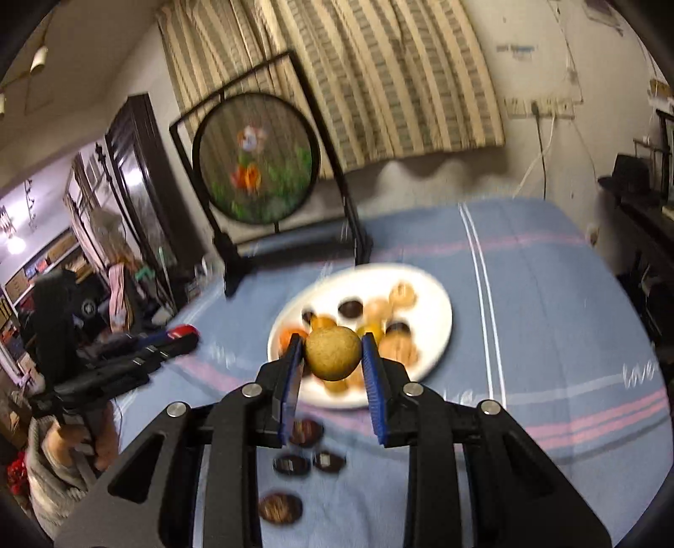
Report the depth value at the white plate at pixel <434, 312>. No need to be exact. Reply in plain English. The estimated depth of the white plate at pixel <434, 312> from the camera is 322 mm.
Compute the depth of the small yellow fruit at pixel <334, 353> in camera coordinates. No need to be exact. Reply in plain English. The small yellow fruit at pixel <334, 353> has a depth from the camera of 112 mm.
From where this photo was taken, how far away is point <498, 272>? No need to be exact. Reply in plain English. The photo places point <498, 272> at a depth of 337 mm.
